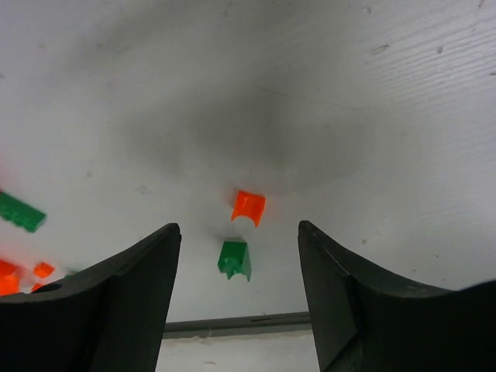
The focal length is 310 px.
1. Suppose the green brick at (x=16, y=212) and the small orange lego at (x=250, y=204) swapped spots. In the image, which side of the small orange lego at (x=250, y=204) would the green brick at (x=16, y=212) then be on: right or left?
Right
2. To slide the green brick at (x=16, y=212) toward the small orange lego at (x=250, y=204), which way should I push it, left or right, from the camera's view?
Right
